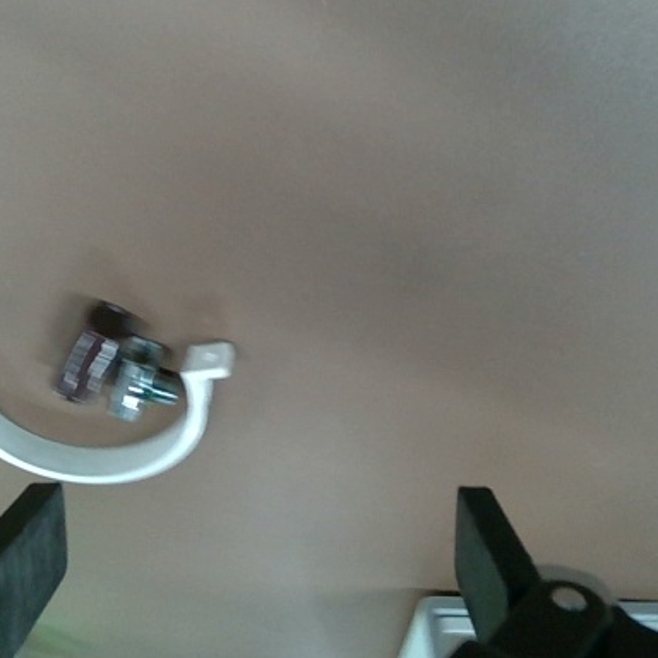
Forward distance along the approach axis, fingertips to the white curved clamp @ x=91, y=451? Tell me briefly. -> About 11.6 in.
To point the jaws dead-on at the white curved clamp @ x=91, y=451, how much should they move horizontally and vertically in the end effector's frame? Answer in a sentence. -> The in-plane displacement from the gripper axis to the white curved clamp @ x=91, y=451 amounts to 5.4 in to the left and 3.6 in down.
